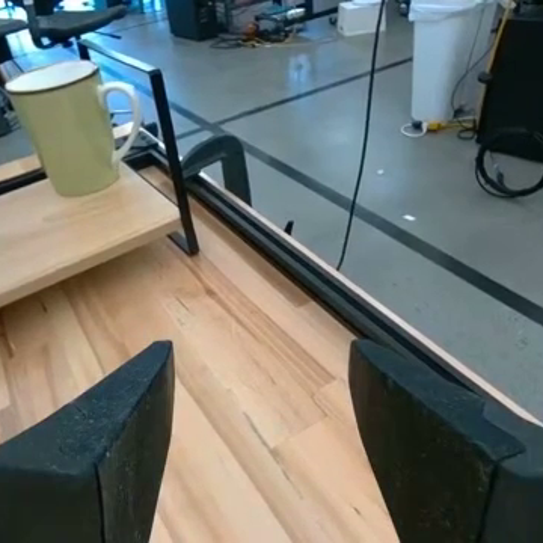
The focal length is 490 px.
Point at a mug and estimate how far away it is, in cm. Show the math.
Position in the image: (59, 92)
Endpoints: (56, 64), (114, 180)
Size in pixels = sqrt((114 - 56)**2 + (180 - 64)**2) = 130 px
Actual size ~ 12.7 cm
Depth = focal length * actual size / size in pixels = 490 * 12.7 / 130 = 47.9 cm
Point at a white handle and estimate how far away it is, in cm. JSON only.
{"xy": [131, 95], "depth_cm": 42.0}
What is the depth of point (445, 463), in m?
0.069
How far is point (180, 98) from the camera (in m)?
3.375
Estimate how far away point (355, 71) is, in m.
3.372
